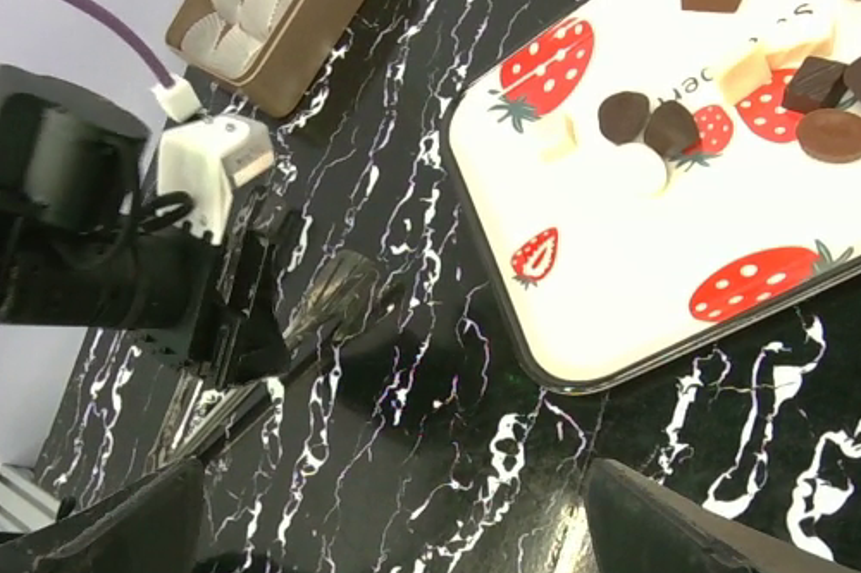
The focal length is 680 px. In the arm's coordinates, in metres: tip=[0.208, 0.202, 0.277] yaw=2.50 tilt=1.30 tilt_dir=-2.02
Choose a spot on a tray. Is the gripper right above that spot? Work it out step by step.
Tray: at (605, 279)
Where the gripper would land: (683, 571)
Offset right in the image ≈ -0.018 m
Offset up in the image ≈ 0.174 m
Image right, in the arm's axes = (cos(yaw), sin(yaw)) = (cos(2.50), sin(2.50)) = (-0.801, 0.598)
Image up, in the arm's axes = (-sin(yaw), cos(yaw)) = (-0.598, -0.801)
Move = offset right · image right + offset up · image up = -0.018 · (-0.801, 0.598) + 0.174 · (-0.598, -0.801) = (-0.090, -0.150) m
Goal = tip + move = (0.208, 0.202) + (-0.090, -0.150) = (0.118, 0.052) m
Length of the move = √((-0.090)² + (-0.150)²) = 0.175 m
Lined up (within 0.02 m)? 0.175 ≥ 0.02, so no
